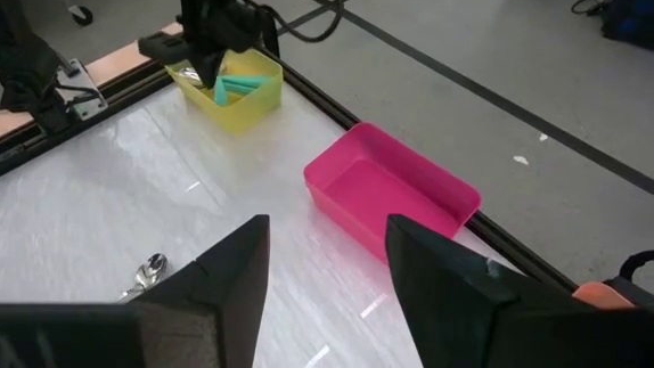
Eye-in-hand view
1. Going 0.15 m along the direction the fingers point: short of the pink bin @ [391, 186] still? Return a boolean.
True
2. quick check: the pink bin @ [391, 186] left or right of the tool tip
I'm going with right.
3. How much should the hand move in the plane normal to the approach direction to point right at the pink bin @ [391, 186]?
You'd move 0.129 m right and 0.153 m down.
